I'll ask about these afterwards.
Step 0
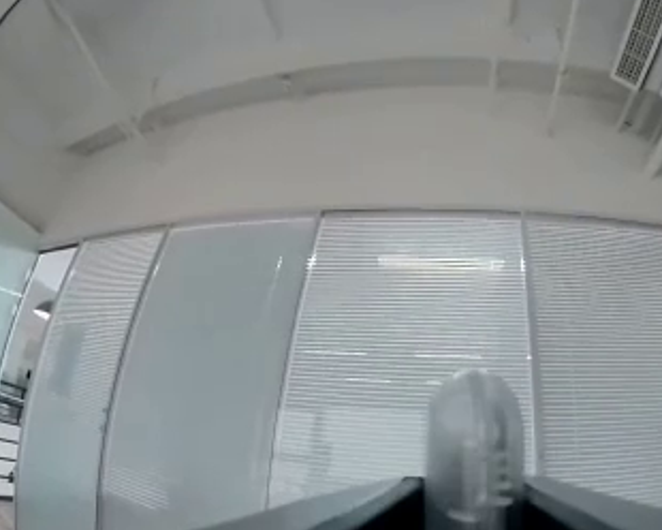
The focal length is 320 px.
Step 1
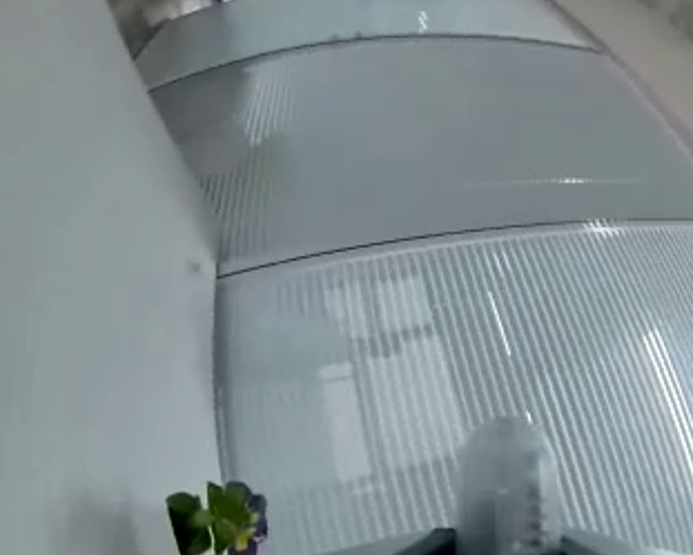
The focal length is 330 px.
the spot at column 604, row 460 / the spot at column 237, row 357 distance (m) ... 0.7
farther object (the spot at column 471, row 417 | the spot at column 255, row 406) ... spot at column 255, row 406
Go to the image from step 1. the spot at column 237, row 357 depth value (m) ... 0.7
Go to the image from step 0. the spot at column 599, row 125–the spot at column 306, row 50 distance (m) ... 1.9
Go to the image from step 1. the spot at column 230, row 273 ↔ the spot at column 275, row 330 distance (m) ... 0.2
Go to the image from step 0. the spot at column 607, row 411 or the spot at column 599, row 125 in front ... spot at column 607, row 411
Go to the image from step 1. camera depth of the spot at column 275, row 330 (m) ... 0.7
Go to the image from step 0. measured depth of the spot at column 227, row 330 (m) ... 1.5
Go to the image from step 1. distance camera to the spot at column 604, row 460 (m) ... 0.4
